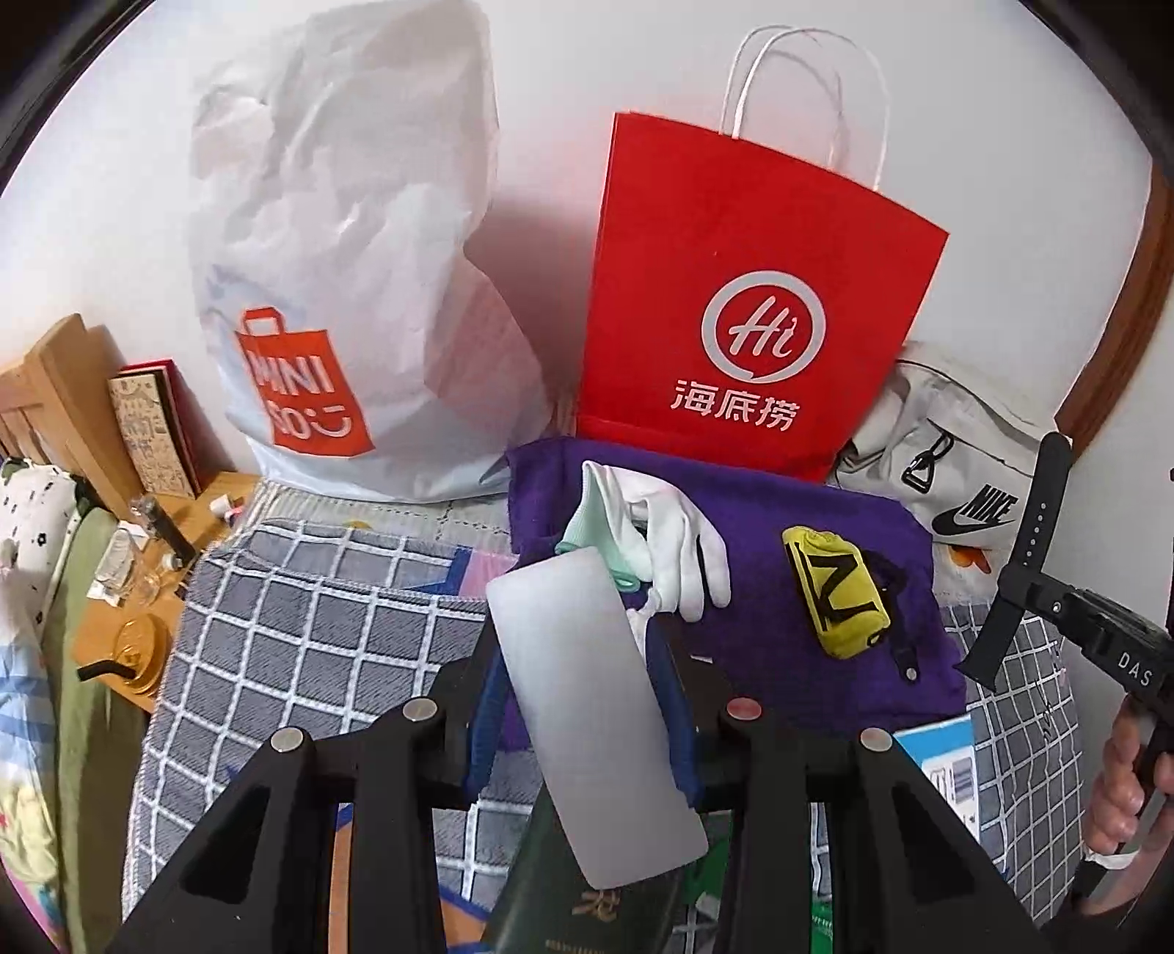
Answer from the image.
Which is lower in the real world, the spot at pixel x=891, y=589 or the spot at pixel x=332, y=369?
The spot at pixel x=891, y=589

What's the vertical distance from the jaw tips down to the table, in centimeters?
Approximately 14.7 cm

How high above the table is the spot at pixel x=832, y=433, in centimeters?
Approximately 8.4 cm

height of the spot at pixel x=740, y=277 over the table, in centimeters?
Approximately 18.4 cm

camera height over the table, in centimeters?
Approximately 27.1 cm

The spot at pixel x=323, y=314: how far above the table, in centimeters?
Approximately 17.4 cm

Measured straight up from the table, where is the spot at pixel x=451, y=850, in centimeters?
Approximately 0.0 cm

